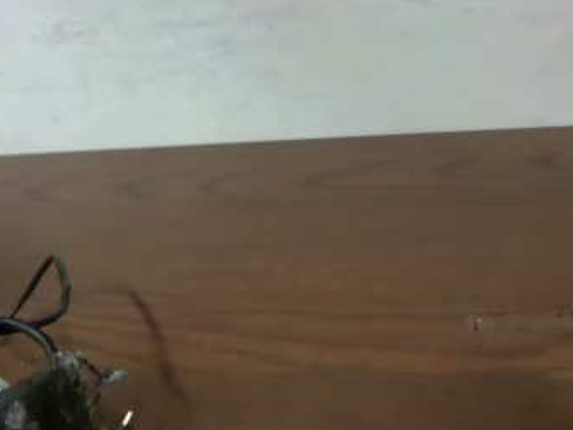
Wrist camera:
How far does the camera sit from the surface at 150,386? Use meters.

0.347 meters, roughly.

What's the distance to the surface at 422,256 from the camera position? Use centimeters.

Around 41.2 centimeters.

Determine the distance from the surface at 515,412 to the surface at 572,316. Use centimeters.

8.7 centimeters

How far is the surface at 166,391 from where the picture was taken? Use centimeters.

34.2 centimeters.

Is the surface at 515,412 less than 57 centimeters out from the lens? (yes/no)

yes

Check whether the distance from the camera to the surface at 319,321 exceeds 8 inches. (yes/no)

yes

